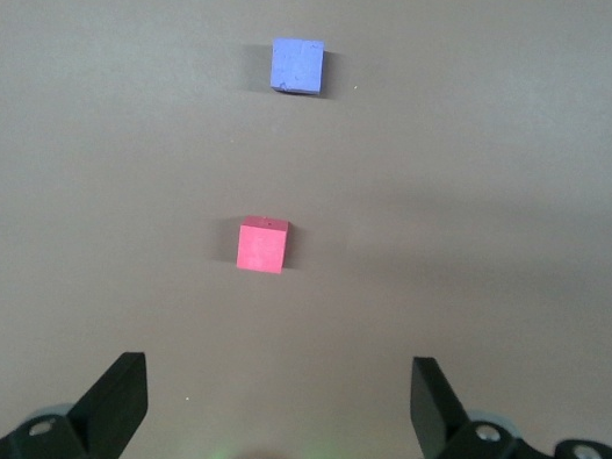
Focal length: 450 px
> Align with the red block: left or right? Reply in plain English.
That's left.
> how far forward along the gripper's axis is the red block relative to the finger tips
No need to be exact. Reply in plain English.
Around 0.43 metres forward.
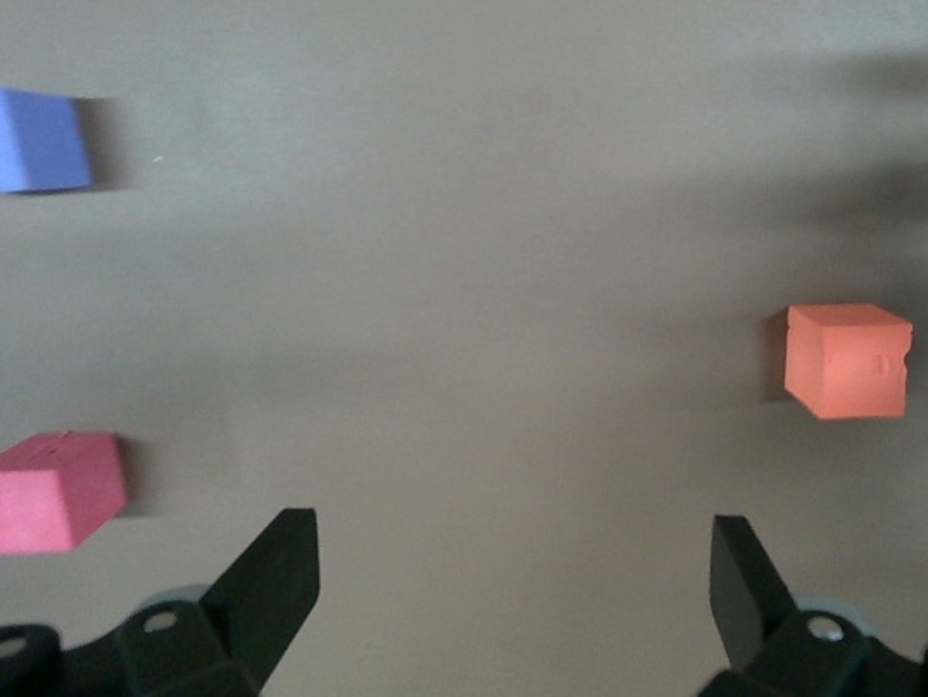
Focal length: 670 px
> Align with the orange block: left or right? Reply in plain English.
That's right.
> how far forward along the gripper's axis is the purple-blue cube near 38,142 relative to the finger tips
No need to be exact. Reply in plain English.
Around 0.26 metres forward.
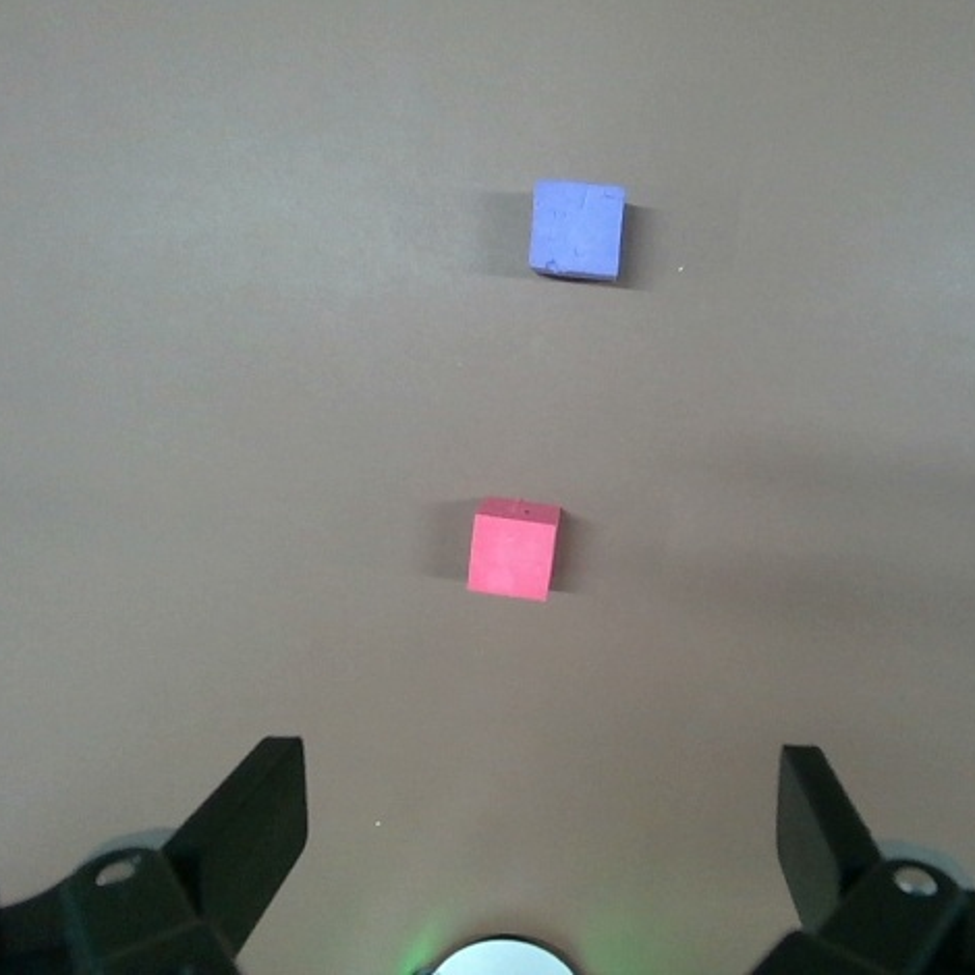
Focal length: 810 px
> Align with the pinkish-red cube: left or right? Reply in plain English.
That's left.
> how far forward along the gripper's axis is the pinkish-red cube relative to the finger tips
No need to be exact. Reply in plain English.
Around 0.43 metres forward.
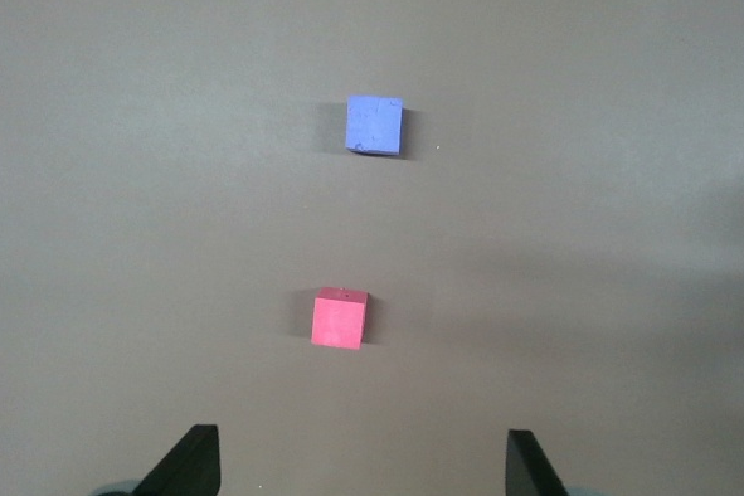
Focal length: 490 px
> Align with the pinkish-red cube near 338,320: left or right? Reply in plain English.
That's left.
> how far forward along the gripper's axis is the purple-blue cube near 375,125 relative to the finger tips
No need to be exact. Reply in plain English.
Around 0.41 metres forward.
